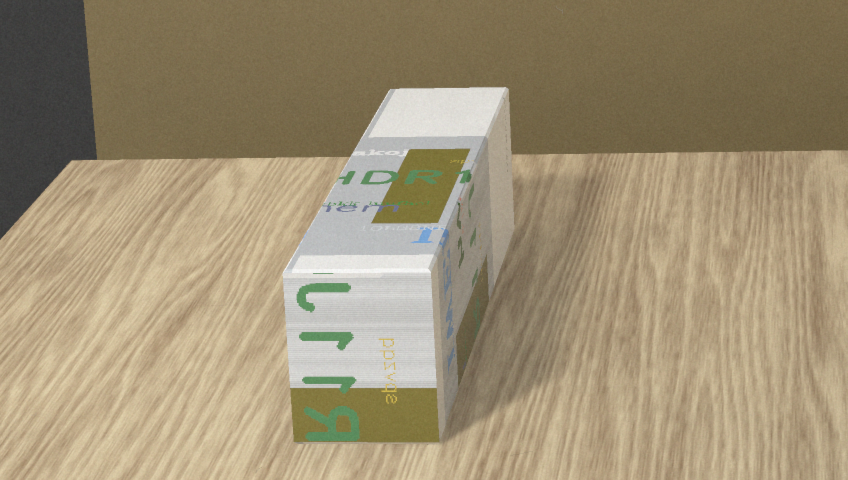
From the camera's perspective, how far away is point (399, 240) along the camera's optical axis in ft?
2.402

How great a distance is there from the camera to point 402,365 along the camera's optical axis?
2.349 feet

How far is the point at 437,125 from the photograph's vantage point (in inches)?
33.10

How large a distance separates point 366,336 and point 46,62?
3869 millimetres

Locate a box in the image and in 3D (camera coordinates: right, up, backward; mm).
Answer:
(400,269), at (-6, -7, -709)

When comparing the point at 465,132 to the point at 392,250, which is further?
the point at 465,132

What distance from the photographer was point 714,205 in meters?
0.912

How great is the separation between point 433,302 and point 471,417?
42 millimetres

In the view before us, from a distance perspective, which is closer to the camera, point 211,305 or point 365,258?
point 365,258

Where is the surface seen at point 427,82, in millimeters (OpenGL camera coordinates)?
(1, 59, -1061)

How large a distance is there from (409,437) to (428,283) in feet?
0.137

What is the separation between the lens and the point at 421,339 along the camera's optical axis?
71.3cm

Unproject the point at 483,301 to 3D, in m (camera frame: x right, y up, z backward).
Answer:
(0.017, -0.018, -0.814)

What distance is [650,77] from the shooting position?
41.34 inches

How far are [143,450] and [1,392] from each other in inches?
2.57

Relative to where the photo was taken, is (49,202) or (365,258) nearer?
(365,258)

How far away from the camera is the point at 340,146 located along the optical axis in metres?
1.073

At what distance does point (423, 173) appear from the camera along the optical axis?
792mm
